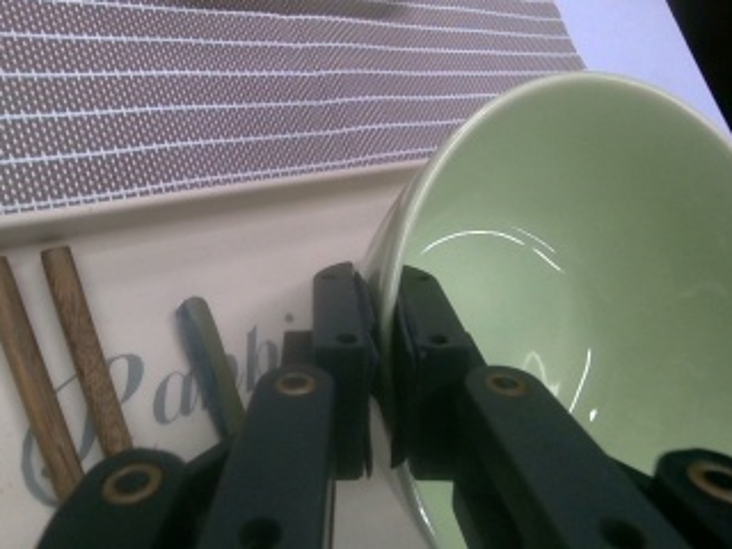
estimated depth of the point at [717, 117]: 45 centimetres.
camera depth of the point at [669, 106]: 11 centimetres.
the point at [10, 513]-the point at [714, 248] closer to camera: The point at [10, 513].
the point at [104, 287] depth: 12 centimetres.
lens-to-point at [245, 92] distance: 17 centimetres.
